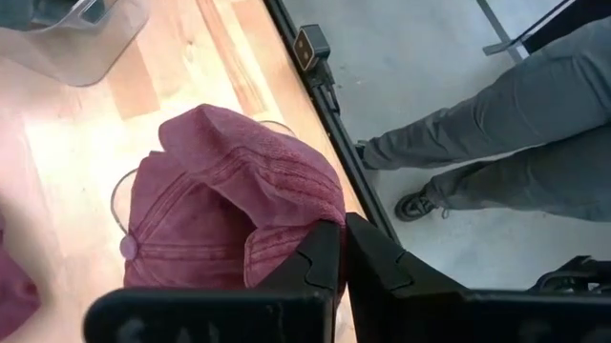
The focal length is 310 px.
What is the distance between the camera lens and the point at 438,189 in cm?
127.9

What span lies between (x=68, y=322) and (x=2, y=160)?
7.55 inches

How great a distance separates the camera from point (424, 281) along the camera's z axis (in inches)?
2.40

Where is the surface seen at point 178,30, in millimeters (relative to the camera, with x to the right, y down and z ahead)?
(-187, -208, 441)

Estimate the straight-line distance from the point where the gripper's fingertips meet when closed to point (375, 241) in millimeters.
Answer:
29

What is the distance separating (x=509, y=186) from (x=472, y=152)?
0.15 m

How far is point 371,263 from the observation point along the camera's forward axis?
0.07 metres

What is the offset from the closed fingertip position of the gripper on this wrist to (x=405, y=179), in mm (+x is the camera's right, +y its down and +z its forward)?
(464, 6, 1400)

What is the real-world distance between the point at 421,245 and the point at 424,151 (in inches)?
23.99

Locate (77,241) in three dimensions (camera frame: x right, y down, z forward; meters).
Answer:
(-0.250, 0.073, 0.331)

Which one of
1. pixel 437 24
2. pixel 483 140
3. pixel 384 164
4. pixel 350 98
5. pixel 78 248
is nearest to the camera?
pixel 78 248

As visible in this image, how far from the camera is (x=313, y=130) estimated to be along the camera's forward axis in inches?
17.84

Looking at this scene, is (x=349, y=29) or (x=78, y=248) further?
(x=349, y=29)

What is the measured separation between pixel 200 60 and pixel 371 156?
3.214 ft

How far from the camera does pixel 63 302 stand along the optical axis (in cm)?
31.2

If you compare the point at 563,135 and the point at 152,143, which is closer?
the point at 152,143

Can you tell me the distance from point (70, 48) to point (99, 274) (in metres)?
0.29

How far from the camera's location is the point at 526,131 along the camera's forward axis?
30.99 inches

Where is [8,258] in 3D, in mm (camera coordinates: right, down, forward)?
(-281, 79, 286)

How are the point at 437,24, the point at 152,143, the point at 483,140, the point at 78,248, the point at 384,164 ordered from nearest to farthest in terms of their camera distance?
the point at 78,248
the point at 152,143
the point at 483,140
the point at 384,164
the point at 437,24

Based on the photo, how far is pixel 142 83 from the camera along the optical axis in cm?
40.3

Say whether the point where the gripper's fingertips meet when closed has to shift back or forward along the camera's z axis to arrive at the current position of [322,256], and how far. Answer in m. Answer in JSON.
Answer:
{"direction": "back", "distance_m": 0.037}

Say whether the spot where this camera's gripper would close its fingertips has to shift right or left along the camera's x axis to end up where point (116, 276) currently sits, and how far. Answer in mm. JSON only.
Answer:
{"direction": "left", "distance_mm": 217}

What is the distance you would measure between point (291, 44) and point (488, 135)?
2.184ft

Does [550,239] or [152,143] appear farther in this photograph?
[550,239]

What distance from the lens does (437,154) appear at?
3.388 ft

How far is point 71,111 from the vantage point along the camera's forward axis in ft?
1.21
